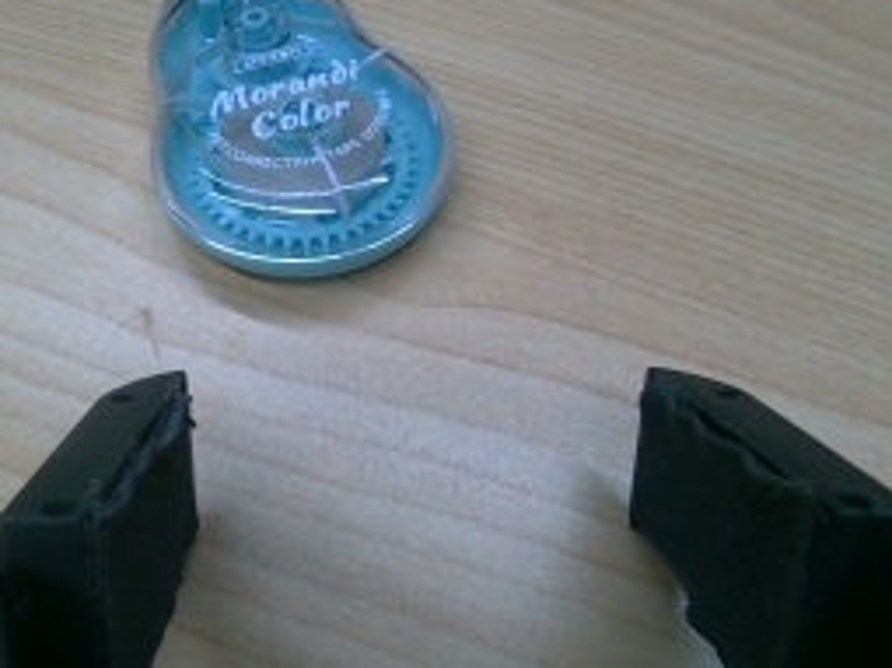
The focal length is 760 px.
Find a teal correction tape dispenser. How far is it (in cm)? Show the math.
Pixel: (299, 141)
Endpoints: (159, 113), (442, 113)
Span in pixels = 442 − 159 = 283 px
Physical span ≈ 5.1 cm
Distance = focal length × physical span / span in pixels = 760 × 5.1 / 283 = 13.7 cm
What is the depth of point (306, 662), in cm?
9.8
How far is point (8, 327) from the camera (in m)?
0.125
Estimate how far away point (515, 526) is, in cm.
10.7
